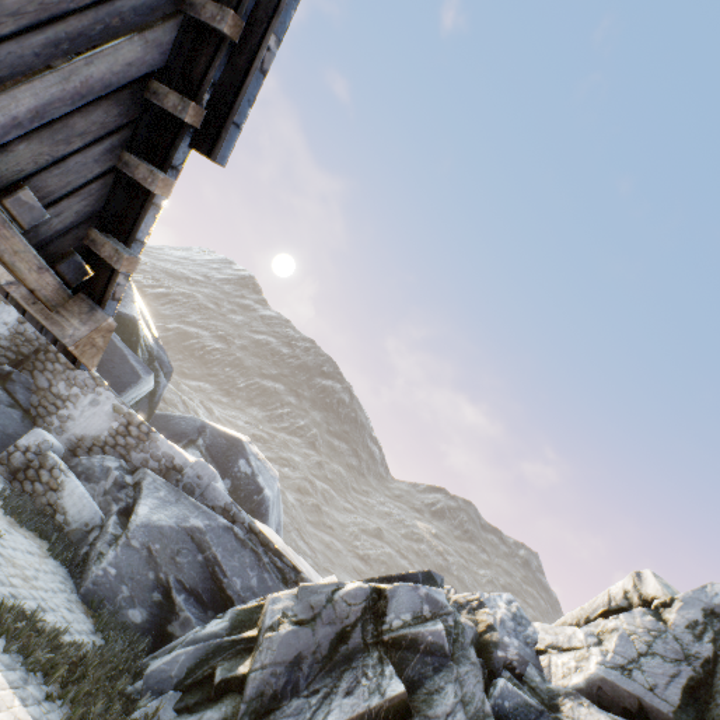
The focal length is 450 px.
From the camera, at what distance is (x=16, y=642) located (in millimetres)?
5628

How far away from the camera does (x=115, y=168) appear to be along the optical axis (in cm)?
219

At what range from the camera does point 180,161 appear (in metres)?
2.19

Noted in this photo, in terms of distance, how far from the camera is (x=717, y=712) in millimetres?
5853

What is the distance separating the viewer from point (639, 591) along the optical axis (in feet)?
26.8

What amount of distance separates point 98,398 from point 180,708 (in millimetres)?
8570

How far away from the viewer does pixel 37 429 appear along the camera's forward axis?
11.2 meters

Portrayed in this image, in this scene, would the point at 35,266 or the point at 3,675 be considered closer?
the point at 35,266

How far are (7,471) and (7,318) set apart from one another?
3968 mm

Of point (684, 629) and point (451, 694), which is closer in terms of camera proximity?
point (451, 694)

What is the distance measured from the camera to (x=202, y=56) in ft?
6.77

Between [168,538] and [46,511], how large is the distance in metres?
3.10

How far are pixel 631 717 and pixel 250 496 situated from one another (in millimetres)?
16864

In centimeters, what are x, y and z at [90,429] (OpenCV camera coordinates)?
(-721, 185, 1214)

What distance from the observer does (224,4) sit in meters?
2.00

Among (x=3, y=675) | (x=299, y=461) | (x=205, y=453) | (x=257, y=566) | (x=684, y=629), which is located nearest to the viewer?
(x=3, y=675)

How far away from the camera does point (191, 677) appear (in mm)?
6939

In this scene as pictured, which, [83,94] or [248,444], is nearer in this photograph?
[83,94]

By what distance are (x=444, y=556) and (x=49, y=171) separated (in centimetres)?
8576

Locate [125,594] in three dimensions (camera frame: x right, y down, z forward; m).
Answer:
(-4.56, 4.57, 8.87)

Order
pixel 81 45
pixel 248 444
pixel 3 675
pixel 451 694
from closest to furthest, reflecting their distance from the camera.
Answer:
pixel 81 45
pixel 3 675
pixel 451 694
pixel 248 444

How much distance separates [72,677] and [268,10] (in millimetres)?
7938

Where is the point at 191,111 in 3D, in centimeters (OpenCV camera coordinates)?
(-76, -111, 201)
